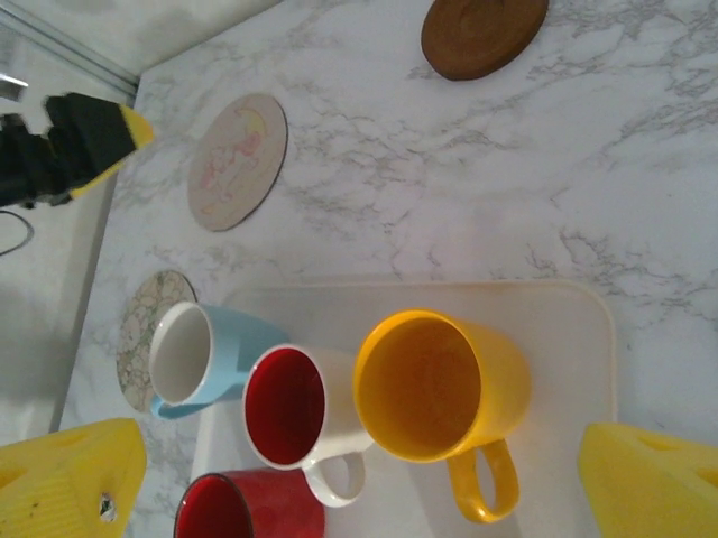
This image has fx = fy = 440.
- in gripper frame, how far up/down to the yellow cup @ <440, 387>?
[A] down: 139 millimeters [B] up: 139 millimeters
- A
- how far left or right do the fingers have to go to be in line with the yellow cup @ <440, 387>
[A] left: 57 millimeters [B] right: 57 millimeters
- B
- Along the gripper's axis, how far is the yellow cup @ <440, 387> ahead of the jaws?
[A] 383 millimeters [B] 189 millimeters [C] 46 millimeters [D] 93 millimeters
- B
